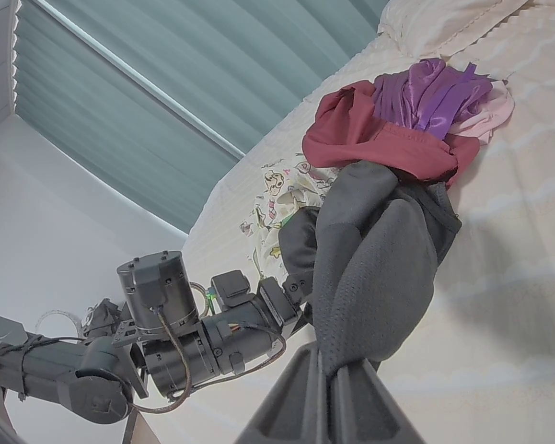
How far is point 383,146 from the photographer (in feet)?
0.868

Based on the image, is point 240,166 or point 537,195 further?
point 240,166

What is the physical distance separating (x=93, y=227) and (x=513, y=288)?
3.266 meters

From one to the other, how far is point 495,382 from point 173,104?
2071 millimetres

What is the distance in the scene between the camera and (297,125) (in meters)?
0.951

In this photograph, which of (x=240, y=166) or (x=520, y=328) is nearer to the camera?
(x=520, y=328)

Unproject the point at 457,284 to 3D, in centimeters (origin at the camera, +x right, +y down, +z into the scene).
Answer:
(16.6, 6.0, 19.0)

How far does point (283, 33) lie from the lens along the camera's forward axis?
46.54 inches

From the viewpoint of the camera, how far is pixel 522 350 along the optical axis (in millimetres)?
116

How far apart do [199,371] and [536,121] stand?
43.1 cm

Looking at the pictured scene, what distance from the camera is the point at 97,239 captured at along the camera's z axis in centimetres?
251.7

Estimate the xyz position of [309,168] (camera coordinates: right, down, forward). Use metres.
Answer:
(0.050, -0.085, 0.382)

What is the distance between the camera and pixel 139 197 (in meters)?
2.691

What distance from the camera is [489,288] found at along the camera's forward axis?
0.162m

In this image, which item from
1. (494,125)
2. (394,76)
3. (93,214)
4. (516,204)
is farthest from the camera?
(93,214)

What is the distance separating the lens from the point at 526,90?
0.198 metres

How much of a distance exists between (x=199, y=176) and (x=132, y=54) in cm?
114.3

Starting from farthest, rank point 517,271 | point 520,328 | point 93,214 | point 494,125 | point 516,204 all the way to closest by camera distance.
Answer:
point 93,214 → point 494,125 → point 516,204 → point 517,271 → point 520,328

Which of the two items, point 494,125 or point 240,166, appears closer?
point 494,125

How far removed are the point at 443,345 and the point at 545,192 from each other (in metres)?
0.175

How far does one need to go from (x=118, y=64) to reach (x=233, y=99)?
0.943 meters

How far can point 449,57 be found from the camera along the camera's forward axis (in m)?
0.348

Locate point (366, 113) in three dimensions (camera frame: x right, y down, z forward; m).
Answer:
(0.125, -0.157, 0.324)
